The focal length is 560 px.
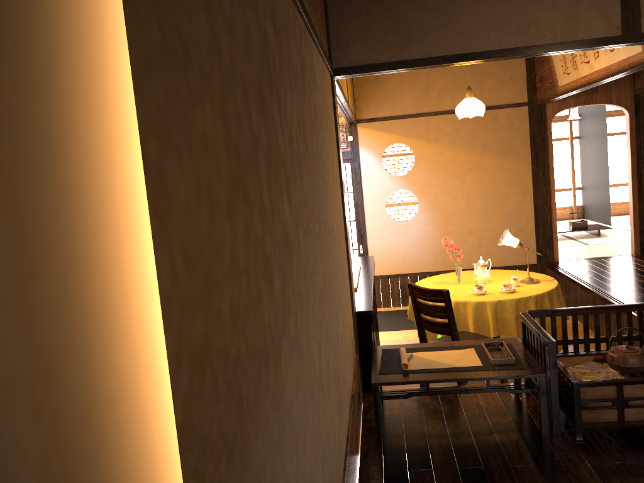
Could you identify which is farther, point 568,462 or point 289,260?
point 568,462

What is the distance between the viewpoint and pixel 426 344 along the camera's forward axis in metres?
3.41

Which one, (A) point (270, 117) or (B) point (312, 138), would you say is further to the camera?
(B) point (312, 138)

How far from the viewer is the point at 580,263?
22.8 feet

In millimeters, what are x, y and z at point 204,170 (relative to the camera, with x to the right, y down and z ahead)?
(-153, -72, 729)

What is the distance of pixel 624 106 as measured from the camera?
6853 millimetres

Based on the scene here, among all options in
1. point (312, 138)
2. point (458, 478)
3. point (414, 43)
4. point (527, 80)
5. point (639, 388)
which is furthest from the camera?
point (527, 80)

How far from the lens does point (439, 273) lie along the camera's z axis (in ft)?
23.9

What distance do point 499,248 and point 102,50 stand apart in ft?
23.2

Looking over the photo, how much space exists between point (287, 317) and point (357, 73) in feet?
7.80

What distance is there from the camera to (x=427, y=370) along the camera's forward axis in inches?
118

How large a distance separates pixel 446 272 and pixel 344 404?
5087 mm

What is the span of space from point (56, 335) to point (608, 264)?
7252 mm

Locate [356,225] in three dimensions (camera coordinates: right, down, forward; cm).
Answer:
(46, 0, 734)

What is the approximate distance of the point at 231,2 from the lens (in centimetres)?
96

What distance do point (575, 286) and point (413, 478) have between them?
13.9 feet

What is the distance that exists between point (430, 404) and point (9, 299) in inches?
127

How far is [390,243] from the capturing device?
288 inches

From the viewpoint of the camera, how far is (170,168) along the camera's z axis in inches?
23.9

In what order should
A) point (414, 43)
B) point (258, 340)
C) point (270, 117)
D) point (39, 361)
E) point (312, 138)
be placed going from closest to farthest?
point (39, 361)
point (258, 340)
point (270, 117)
point (312, 138)
point (414, 43)

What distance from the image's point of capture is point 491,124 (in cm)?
703

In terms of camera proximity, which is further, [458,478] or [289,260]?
[458,478]

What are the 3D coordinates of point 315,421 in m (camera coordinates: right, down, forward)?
(-0.02, 0.53, 1.51)
